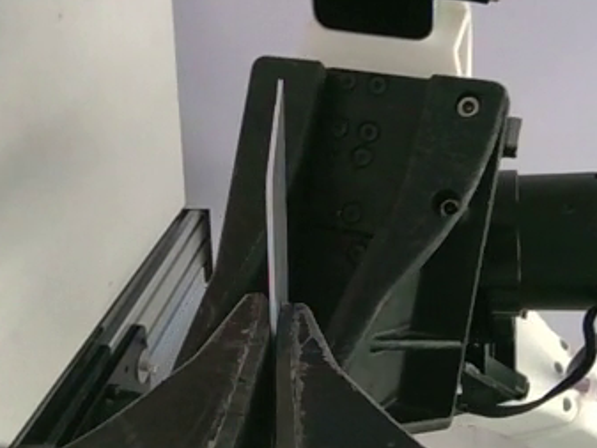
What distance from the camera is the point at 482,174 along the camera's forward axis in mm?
228

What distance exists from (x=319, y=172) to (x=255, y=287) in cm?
5.6

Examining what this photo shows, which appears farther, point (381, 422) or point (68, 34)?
point (68, 34)

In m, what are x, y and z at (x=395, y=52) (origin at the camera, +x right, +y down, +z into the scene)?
(0.032, -0.057, 0.254)

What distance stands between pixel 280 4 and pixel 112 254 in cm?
28.0

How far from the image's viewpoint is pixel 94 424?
551 mm

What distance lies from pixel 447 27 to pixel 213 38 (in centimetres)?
50.4

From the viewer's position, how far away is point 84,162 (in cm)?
53.4

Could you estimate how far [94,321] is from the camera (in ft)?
1.88

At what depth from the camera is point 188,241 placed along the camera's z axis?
0.80 meters

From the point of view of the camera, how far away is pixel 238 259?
0.20m

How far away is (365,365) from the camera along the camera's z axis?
0.20 meters

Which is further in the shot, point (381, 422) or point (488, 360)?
point (488, 360)

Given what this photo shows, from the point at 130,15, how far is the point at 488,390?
406 mm

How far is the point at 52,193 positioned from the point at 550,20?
0.45 metres

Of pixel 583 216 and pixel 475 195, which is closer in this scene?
pixel 475 195

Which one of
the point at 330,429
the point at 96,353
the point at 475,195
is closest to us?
the point at 330,429

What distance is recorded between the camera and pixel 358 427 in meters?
0.08

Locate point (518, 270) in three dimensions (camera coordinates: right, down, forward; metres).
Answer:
(0.085, 0.018, 0.296)

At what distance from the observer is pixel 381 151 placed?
0.23 metres

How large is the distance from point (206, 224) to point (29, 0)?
16.62 inches

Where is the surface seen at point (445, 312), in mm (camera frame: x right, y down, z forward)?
(43, 26, 225)

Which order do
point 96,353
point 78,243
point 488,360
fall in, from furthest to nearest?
point 96,353 > point 78,243 > point 488,360
